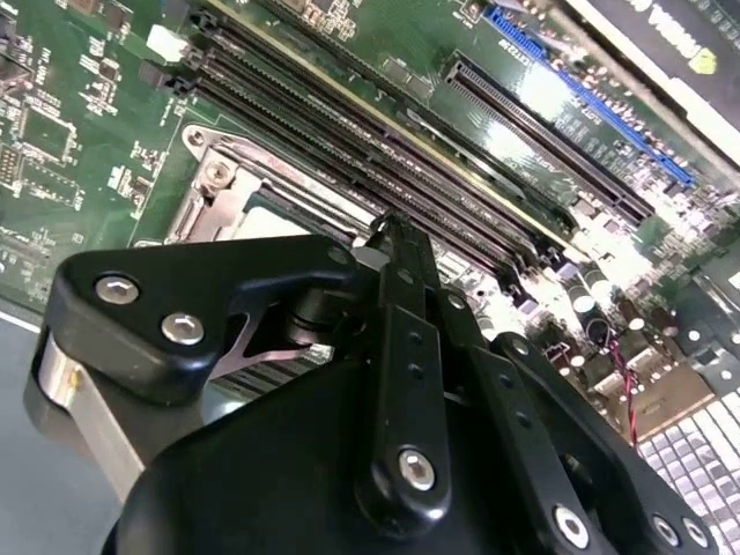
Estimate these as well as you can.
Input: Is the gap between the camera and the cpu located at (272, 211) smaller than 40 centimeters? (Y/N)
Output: Y
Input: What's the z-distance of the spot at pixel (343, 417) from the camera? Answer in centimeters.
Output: The spot at pixel (343, 417) sits about 7.7 centimeters away.
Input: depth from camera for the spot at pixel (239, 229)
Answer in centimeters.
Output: Depth: 17.2 centimeters.
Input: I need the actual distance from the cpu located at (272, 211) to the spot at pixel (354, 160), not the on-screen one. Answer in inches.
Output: Approximately 1.4 inches.
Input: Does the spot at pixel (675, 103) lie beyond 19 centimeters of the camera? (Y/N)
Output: N
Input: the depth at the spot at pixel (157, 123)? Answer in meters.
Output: Its depth is about 0.157 meters.
